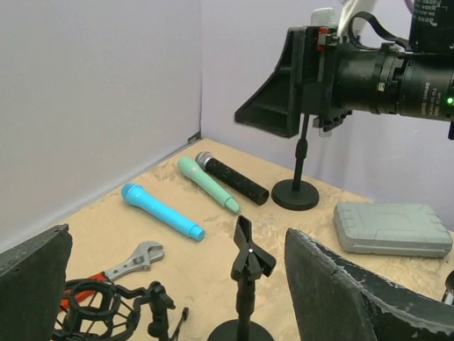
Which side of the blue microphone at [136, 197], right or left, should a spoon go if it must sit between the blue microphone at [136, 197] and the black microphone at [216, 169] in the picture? Right
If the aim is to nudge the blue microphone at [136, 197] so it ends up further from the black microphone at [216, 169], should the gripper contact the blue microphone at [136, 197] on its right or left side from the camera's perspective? Right
